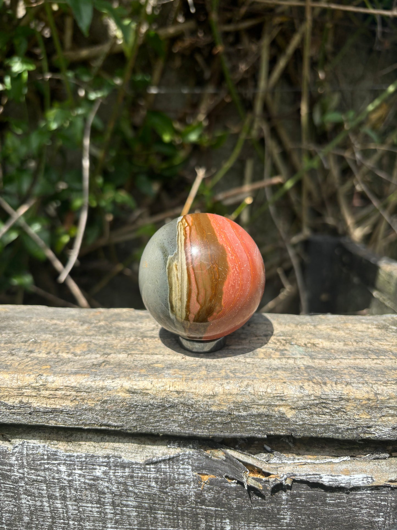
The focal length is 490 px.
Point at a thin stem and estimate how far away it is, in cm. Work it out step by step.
Location: (85, 194)
Opposite edges: (64, 280), (97, 99)
Size in pixels = √((97 − 64)² + (280 − 99)²) = 184 px
Actual size ≈ 13.1 cm
Distance from the camera = focal length × actual size ÷ size in pixels = 490 × 13.1 ÷ 184 = 34.9 cm
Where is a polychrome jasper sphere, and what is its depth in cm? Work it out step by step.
Location: (202, 276)
Opposite edges: (188, 214), (215, 338)
Size in pixels = √((215 − 188)² + (338 − 214)²) = 127 px
Actual size ≈ 6.0 cm
Distance from the camera = focal length × actual size ÷ size in pixels = 490 × 6.0 ÷ 127 = 23.1 cm
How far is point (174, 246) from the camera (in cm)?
22.8
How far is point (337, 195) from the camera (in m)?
0.48
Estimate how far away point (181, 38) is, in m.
0.42
